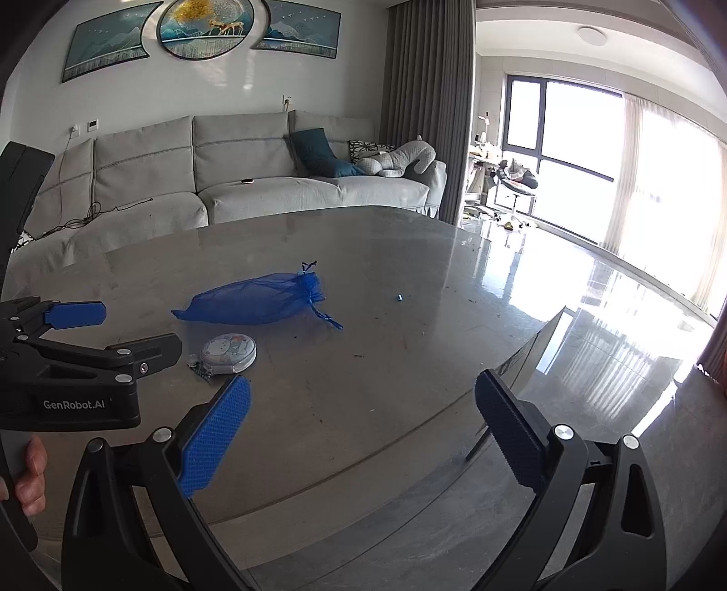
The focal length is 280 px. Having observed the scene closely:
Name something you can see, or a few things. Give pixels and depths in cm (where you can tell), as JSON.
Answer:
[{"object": "grey stone table", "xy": [409, 364], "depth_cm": 25.7}, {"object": "blue mesh drawstring pouch", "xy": [255, 305]}, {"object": "grey sofa", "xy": [227, 182]}]

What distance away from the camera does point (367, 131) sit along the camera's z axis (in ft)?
7.007

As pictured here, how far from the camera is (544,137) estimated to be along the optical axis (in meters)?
2.620

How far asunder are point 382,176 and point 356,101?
1.055 metres

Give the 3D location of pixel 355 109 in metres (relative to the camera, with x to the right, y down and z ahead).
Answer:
(-0.079, -1.730, 2.121)

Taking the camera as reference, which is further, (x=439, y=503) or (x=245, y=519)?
(x=439, y=503)

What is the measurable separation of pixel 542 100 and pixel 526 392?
3.818 m

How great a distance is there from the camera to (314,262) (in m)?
0.444

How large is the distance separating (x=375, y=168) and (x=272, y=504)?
1904mm

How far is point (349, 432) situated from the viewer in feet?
0.620

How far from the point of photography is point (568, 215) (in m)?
2.760

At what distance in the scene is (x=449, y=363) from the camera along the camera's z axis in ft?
0.854

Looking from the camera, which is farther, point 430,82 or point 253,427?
point 430,82

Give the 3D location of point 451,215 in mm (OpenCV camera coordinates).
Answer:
(709, -673, 2110)

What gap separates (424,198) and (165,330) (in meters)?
1.874

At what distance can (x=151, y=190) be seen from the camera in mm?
1189

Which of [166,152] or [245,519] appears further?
[166,152]

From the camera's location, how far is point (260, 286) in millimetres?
313
